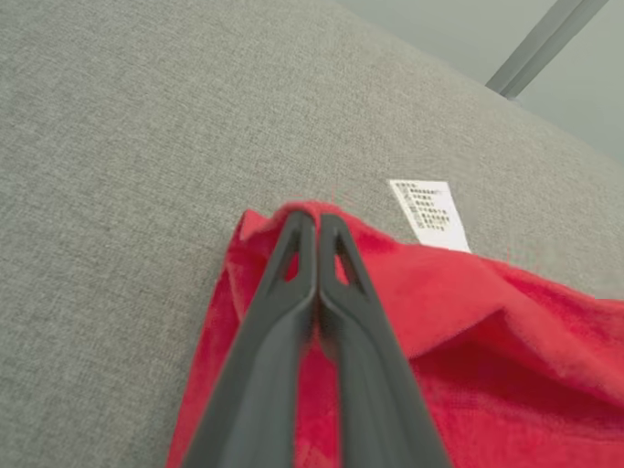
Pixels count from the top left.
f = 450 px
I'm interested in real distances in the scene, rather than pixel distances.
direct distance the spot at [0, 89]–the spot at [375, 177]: 165 mm
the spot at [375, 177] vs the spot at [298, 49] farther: the spot at [298, 49]
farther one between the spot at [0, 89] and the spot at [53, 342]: the spot at [0, 89]
